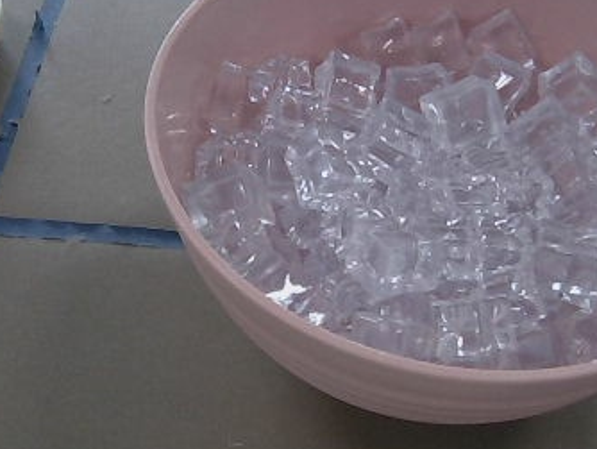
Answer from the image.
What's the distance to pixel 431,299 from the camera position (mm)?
around 266 mm
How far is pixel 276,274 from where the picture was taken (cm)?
around 26.1 cm
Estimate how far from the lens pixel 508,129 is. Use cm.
around 31.8 cm
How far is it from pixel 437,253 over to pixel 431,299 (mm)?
around 19 mm
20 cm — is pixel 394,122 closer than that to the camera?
no
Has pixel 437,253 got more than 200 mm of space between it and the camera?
yes
